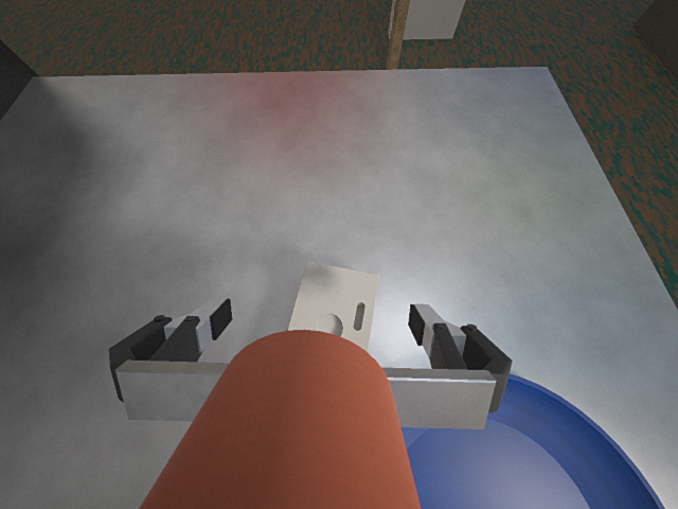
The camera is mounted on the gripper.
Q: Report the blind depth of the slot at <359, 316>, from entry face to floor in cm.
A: 1.2
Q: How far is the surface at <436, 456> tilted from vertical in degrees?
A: 90
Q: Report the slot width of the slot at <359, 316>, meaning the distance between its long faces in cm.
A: 0.7
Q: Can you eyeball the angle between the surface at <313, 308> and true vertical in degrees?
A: 90
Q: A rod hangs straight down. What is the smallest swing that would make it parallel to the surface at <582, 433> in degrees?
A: 57
